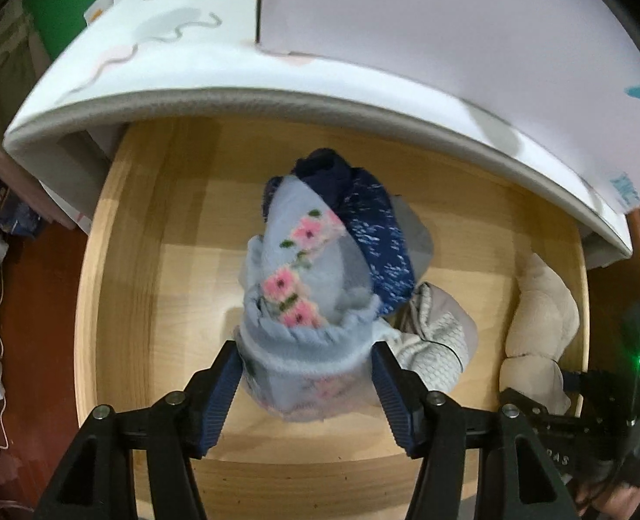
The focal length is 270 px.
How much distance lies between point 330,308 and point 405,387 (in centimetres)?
3.9

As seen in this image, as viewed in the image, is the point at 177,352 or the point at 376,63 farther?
the point at 177,352

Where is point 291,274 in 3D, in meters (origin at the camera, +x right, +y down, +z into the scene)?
(-0.010, 0.005, 0.095)

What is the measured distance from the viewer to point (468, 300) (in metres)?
0.218

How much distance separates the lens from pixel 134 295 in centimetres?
13.6

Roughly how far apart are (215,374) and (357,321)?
56 mm

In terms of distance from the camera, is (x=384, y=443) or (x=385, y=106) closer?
(x=385, y=106)

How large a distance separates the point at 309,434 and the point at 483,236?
0.245 m

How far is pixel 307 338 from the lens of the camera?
3.58 inches

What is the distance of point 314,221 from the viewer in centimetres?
10.1

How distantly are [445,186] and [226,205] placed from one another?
0.684ft

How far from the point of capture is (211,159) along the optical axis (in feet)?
0.656

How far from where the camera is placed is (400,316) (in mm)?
179

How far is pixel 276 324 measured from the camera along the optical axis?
91 millimetres

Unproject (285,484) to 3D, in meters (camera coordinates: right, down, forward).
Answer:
(-0.021, 0.148, 0.130)

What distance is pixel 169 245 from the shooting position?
6.94 inches

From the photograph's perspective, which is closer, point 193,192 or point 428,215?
point 193,192

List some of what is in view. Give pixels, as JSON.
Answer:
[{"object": "beige roll", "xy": [540, 317]}]
